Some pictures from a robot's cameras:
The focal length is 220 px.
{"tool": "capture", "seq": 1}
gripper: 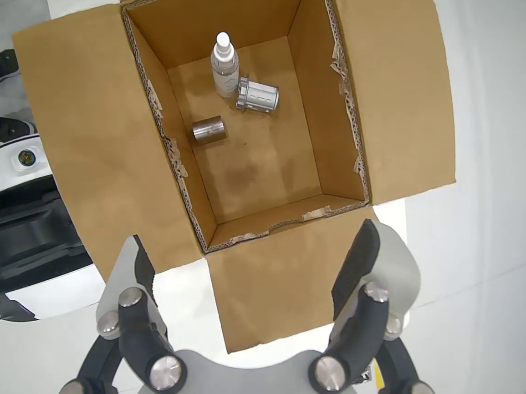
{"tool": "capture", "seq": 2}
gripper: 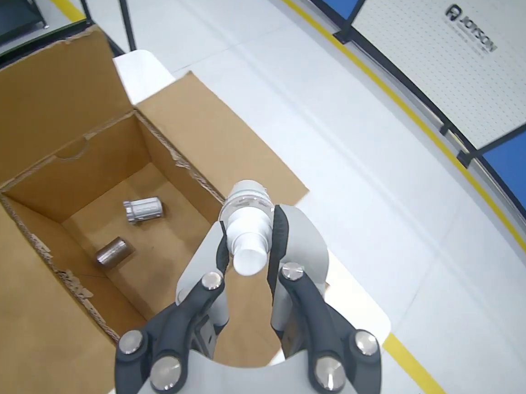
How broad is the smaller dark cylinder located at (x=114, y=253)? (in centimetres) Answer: 4 cm.
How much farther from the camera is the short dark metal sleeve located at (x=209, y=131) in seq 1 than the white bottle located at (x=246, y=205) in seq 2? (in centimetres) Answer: 24 cm.
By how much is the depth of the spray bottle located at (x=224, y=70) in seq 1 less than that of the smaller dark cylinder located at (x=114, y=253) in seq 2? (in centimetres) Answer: 10 cm.
